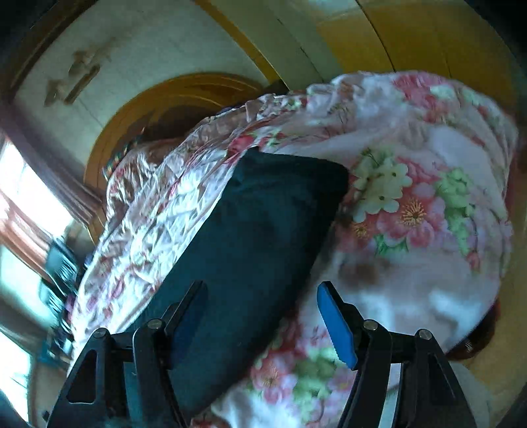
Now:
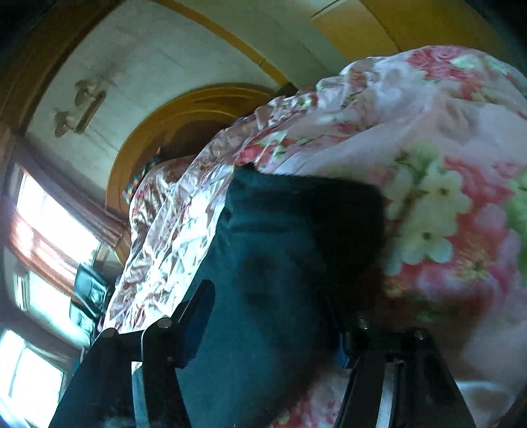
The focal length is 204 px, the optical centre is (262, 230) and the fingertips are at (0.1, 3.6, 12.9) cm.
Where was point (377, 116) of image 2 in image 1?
[355, 125]
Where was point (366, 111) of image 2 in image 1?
[347, 119]
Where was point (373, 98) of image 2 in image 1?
[355, 110]
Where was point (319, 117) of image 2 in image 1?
[307, 119]
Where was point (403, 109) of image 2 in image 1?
[377, 122]
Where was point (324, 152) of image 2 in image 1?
[311, 146]
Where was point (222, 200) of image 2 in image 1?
[215, 178]
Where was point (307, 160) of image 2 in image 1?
[297, 150]
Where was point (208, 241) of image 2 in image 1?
[198, 213]
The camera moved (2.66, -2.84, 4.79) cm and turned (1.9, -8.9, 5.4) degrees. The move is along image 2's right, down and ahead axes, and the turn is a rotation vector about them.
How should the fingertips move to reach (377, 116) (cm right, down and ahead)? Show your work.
Match in image 1: (355, 125)
Lens distortion: too large to triangulate
Depth by eye ≈ 17.2 cm
Right of the camera ≈ 12.9 cm
Down from the camera ≈ -12.6 cm
From the fingertips = (right, down, depth) - fingertips = (12.9, -12.6, 17.2) - (0.1, 3.6, 12.9) = (12.8, -16.2, 4.3) cm
Between the fingers? no
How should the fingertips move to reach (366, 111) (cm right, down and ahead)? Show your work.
Match in image 1: (347, 119)
Lens distortion: too large to triangulate
Depth by eye ≈ 18.5 cm
Right of the camera ≈ 12.3 cm
Down from the camera ≈ -14.0 cm
From the fingertips = (right, down, depth) - fingertips = (12.3, -14.0, 18.5) - (0.1, 3.6, 12.9) = (12.2, -17.6, 5.6) cm
Between the fingers? no
